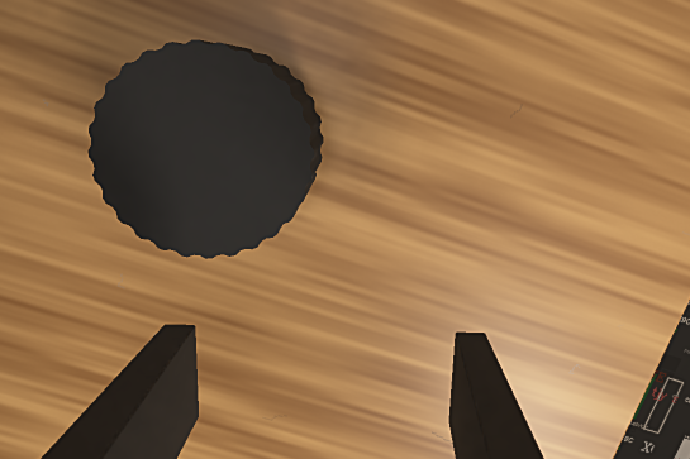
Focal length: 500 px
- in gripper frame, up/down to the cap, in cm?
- 4.7 cm up
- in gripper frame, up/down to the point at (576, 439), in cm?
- 6.3 cm down
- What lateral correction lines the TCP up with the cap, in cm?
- 3.2 cm left
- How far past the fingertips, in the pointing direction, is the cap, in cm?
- 2.6 cm
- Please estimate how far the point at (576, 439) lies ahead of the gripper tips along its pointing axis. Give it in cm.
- 5.3 cm
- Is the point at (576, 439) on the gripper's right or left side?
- Right
